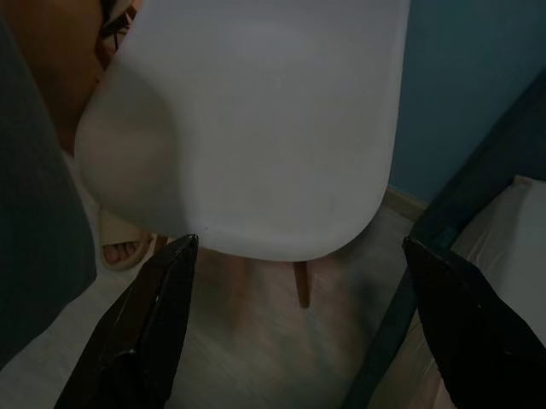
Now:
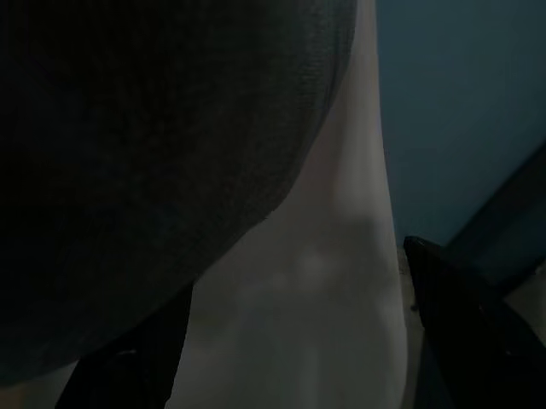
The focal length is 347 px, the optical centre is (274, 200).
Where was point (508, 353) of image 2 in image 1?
on the gripper
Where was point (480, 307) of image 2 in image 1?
on the gripper
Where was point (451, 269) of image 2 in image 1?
on the gripper
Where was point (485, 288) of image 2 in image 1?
on the gripper
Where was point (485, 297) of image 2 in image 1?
on the gripper
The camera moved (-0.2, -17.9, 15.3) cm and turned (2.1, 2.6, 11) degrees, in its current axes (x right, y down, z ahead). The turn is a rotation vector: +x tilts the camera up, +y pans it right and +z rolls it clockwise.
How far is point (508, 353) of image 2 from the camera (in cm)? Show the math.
Same point in image 1: it moves with the camera, so can't triangulate
Depth by eye ≈ 6.4 cm
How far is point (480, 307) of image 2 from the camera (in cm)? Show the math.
Same point in image 1: it moves with the camera, so can't triangulate
Depth by eye ≈ 7.2 cm
